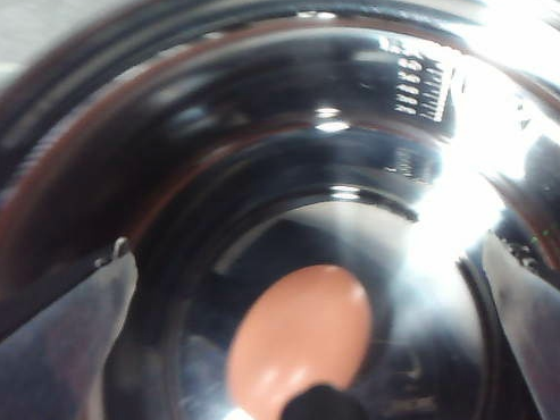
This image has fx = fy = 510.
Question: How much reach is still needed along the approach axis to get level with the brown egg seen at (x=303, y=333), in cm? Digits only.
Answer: 2

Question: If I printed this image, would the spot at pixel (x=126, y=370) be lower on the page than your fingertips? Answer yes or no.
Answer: yes

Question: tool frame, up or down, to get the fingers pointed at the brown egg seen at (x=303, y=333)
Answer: down

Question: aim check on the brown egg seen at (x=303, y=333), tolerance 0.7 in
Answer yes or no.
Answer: no

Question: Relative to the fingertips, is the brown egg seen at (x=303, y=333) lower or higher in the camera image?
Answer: lower

